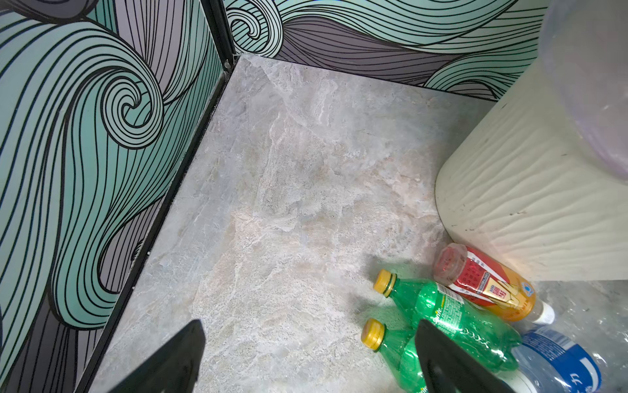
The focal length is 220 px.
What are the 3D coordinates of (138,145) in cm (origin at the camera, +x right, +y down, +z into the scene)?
(-25.9, -8.0, 33.4)

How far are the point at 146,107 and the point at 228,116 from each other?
0.415 feet

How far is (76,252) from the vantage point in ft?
0.894

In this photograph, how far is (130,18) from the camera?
0.288 metres

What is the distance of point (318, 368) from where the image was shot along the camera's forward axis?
0.279 meters

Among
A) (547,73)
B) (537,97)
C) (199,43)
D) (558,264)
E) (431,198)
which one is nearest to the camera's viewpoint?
(547,73)

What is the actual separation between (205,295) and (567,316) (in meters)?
0.511

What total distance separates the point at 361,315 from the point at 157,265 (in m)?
0.296

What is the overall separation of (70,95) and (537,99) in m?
0.466

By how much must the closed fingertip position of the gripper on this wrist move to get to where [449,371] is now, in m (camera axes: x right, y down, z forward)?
(0.047, 0.002, -0.021)

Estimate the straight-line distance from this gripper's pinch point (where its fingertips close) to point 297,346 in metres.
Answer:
0.230

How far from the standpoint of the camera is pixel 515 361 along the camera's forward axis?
9.74 inches

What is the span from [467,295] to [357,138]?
0.921 ft

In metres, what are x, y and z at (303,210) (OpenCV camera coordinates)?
(-0.010, 0.013, 0.357)

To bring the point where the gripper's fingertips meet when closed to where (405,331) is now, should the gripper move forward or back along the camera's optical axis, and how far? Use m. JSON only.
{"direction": "forward", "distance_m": 0.173}

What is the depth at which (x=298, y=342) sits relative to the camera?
289 mm

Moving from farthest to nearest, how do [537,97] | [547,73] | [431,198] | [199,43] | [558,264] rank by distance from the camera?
1. [199,43]
2. [431,198]
3. [558,264]
4. [537,97]
5. [547,73]

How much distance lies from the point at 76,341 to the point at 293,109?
18.13 inches

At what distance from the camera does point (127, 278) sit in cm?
35.4

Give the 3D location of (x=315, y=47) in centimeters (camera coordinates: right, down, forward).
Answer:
(1.3, -30.7, 46.9)

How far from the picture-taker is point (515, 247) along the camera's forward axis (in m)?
0.259

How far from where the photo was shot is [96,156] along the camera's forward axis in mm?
278

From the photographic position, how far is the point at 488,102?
1.503 feet

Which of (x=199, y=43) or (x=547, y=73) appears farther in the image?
(x=199, y=43)

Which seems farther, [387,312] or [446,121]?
[446,121]

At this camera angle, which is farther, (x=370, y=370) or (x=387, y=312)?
(x=387, y=312)

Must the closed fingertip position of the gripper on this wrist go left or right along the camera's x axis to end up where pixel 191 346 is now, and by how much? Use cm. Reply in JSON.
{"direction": "left", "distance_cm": 4.3}
